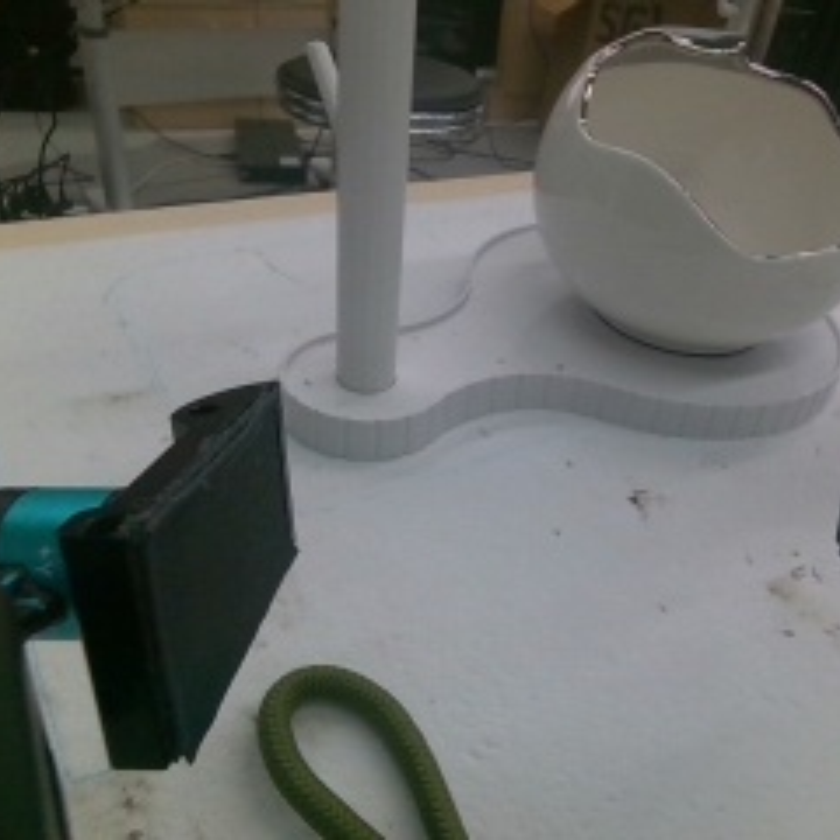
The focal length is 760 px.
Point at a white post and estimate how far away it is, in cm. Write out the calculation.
Position in the image: (358, 306)
Edges: (337, 197), (404, 197)
Span in pixels = 404 − 337 = 67 px
Real span ≈ 1.9 cm
Depth = focal length × real span ÷ span in pixels = 760 × 1.9 ÷ 67 = 21.6 cm
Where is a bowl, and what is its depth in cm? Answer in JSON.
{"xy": [656, 201], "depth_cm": 24.4}
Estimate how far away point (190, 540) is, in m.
0.077
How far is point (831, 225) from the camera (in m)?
0.305
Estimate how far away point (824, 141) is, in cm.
31.4
